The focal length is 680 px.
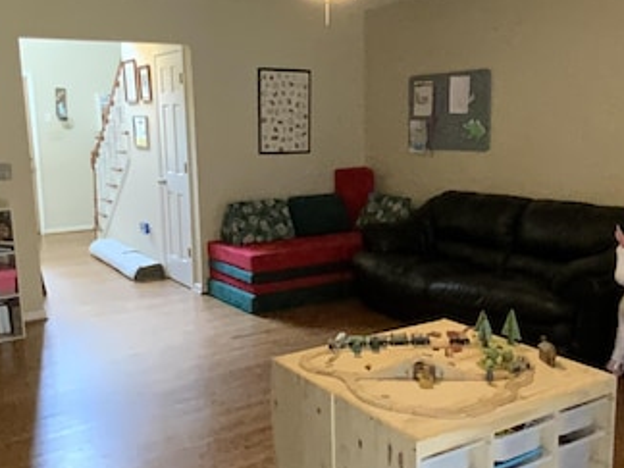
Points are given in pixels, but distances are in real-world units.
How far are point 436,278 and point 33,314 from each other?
2.97 metres

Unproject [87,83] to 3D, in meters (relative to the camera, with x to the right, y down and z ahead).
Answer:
(-2.90, -1.94, 8.72)

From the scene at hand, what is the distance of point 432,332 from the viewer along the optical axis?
286 cm

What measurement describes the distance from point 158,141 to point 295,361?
13.2 ft

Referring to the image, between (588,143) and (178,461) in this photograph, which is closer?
(178,461)

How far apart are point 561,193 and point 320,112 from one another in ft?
7.50

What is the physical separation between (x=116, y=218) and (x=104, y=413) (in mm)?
4230

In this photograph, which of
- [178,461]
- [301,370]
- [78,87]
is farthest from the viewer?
[78,87]

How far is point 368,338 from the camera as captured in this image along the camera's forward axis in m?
2.73

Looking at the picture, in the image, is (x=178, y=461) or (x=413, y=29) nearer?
(x=178, y=461)

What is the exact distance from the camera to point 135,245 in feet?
22.8

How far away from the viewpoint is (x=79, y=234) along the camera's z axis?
8763mm

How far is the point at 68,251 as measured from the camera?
766 centimetres

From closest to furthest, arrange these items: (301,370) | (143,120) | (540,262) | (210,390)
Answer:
(301,370), (210,390), (540,262), (143,120)

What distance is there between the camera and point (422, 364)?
2352 mm

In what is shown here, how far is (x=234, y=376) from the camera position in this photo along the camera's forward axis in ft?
12.8

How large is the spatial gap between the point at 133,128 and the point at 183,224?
139 centimetres

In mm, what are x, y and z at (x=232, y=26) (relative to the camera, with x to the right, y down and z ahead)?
(-652, -1692, 5505)

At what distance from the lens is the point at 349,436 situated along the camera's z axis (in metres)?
2.25

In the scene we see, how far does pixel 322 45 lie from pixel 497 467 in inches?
177

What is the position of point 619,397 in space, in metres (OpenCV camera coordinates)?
(1.59, 0.85, 3.52)

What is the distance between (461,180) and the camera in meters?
5.39

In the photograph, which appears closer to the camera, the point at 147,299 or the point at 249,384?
the point at 249,384
